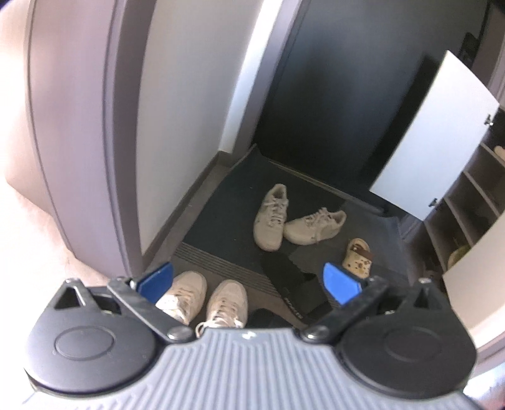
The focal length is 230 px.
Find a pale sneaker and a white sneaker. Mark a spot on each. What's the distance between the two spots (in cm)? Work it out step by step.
Pale sneaker: pixel (321, 225), depth ~ 86.8 cm
White sneaker: pixel (270, 218), depth ~ 84.0 cm
Difference across the image ~ 20.1 cm
Depth difference = 86.8 - 84.0 = 2.8 cm
Straight-line distance = sqrt(difference across the image**2 + depth difference**2) = sqrt(20.1**2 + 2.8**2) = 20.3 cm
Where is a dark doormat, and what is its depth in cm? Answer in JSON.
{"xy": [221, 231], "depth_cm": 80.8}
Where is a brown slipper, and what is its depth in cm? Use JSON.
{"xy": [356, 262], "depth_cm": 79.3}
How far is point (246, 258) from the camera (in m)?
0.759
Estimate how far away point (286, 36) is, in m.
0.761
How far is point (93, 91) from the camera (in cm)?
23.2
